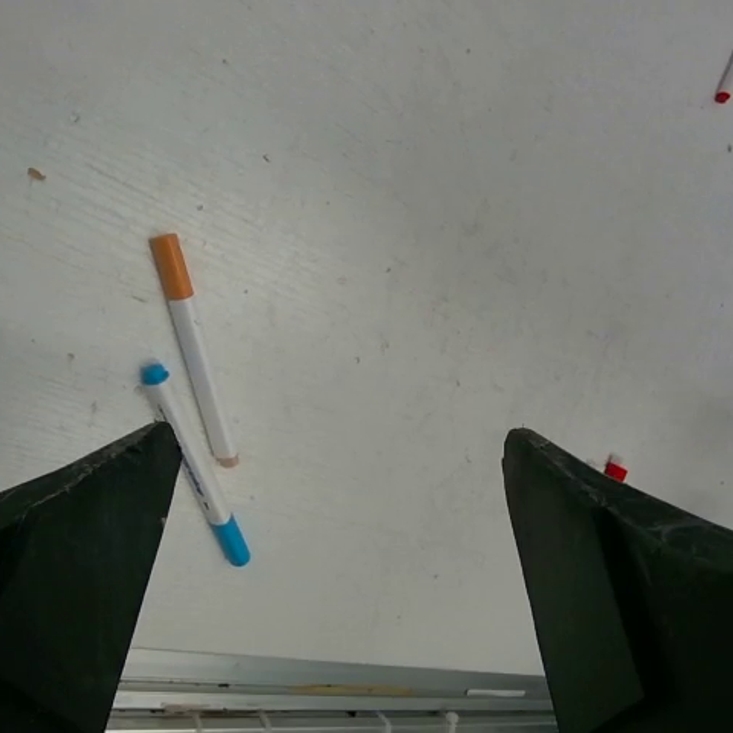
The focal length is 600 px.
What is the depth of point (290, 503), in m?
0.350
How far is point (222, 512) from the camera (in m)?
0.318
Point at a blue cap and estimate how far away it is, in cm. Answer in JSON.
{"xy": [228, 533], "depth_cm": 32.3}
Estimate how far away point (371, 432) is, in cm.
37.0
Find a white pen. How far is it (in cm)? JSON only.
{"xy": [158, 385], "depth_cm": 28.6}
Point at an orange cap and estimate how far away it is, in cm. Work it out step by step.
Location: (167, 252)
Edge pixels: (162, 236), (180, 298)
Apparent size = sqrt((180 - 162)**2 + (298 - 236)**2) = 65 px
Physical size ~ 2.9 cm
Depth = focal length * physical size / apparent size = 600 * 2.9 / 65 = 26.8 cm
